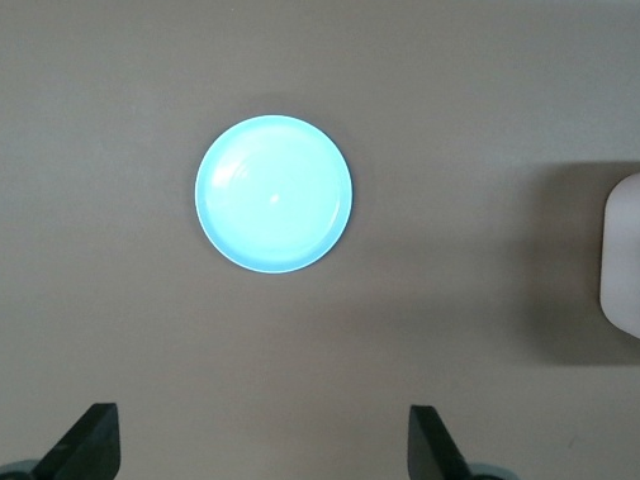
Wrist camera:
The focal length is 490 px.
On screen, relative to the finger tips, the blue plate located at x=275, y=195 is higher.
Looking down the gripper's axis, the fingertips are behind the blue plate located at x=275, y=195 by 17.2 inches.
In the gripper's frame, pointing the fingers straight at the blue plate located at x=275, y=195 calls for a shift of 0.5 inches to the left and 3.4 inches up.
